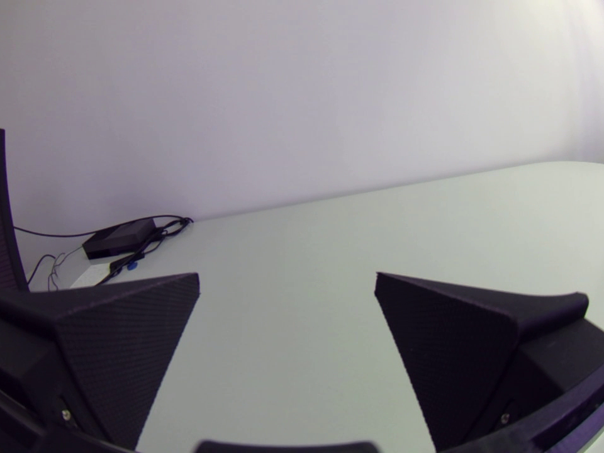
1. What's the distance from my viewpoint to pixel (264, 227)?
I'd say 27.4 in.
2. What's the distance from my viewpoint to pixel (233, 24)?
I'd say 23.6 in.
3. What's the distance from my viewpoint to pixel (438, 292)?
I'd say 2.8 in.
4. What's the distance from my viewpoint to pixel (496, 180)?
I'd say 25.4 in.
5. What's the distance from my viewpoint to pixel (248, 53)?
I'd say 25.0 in.
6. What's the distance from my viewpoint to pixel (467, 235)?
I'd say 18.3 in.
